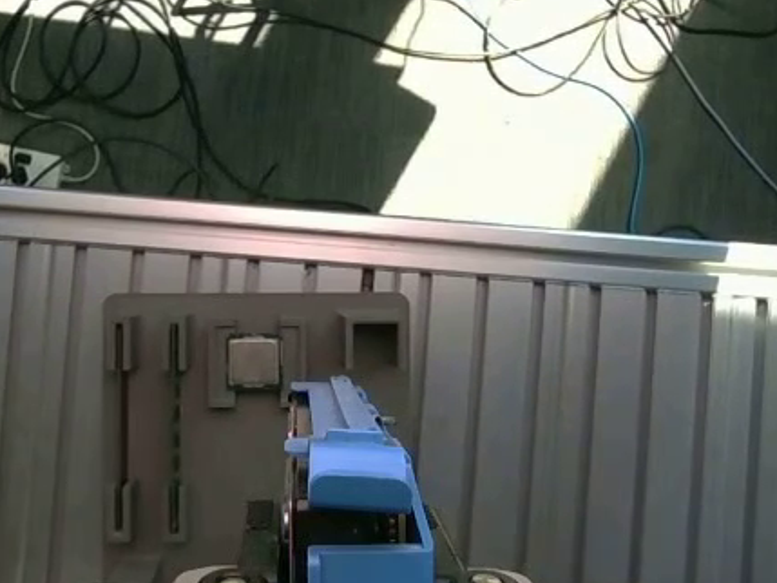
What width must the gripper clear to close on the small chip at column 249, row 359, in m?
0.035 m.

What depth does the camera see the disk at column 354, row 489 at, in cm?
12.3 cm.

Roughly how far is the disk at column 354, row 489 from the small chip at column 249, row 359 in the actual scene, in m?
0.355 m.

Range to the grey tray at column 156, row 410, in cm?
48.0 cm.

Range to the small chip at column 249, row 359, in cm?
47.4 cm.

